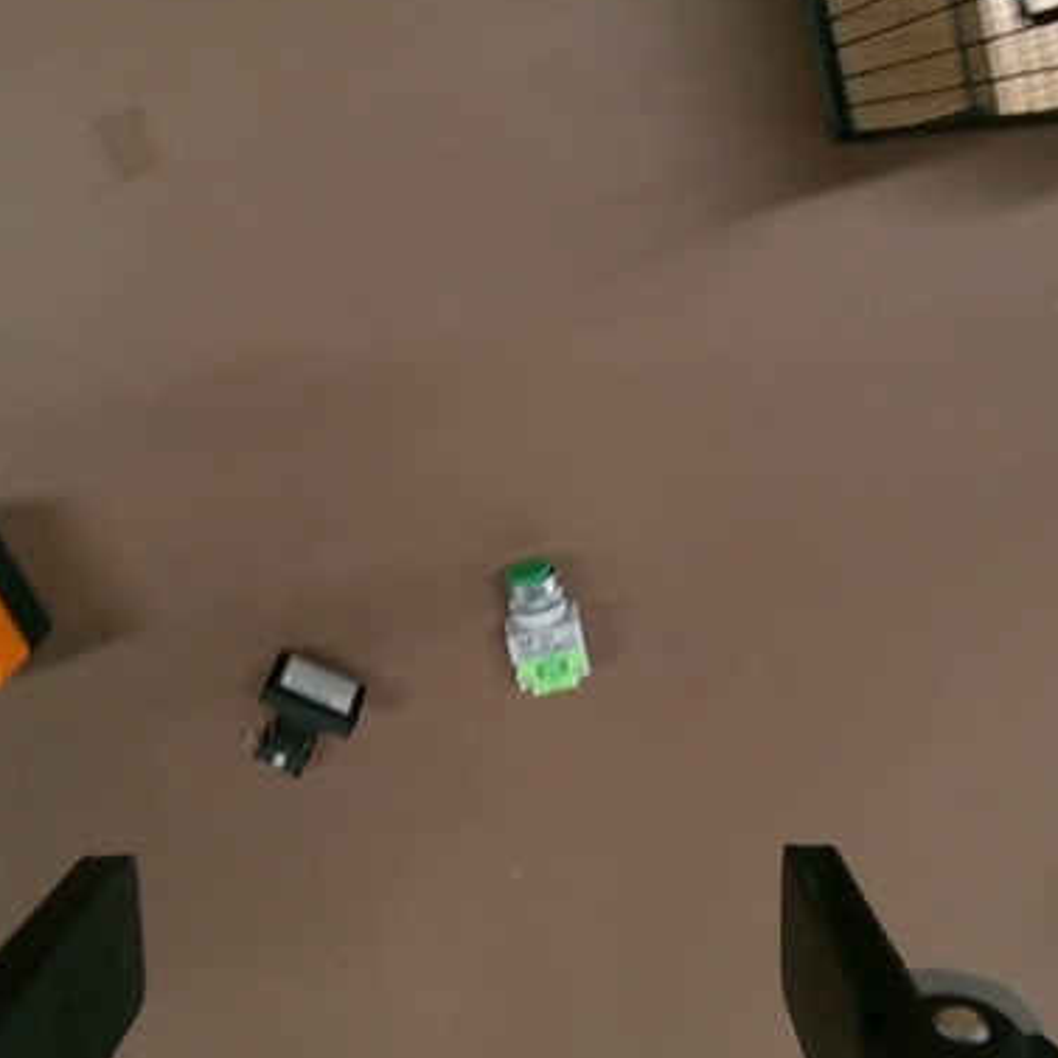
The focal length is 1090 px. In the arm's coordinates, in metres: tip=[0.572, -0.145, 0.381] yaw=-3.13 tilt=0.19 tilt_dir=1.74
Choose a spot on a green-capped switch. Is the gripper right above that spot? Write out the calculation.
Green-capped switch: pixel (540, 627)
Spot straight below the gripper: (491, 379)
Offset right in the picture ≈ 0.022 m
Offset up in the picture ≈ -0.122 m
Picture right, in the arm's axes = (cos(yaw), sin(yaw)) = (cos(-3.13), sin(-3.13)) = (-1.000, -0.012)
Picture up, in the arm's axes = (-sin(yaw), cos(yaw)) = (0.012, -1.000)
Move = offset right × picture right + offset up × picture up = 0.022 × (-1.000, -0.012) + (-0.122) × (0.012, -1.000) = (-0.023, 0.122) m
Goal = tip + move = (0.572, -0.145) + (-0.023, 0.122) = (0.549, -0.023) m
Distance to move = √((-0.023)² + 0.122²) = 0.124 m
Lined up (within 0.02 m)? 0.124 ≥ 0.02, so no
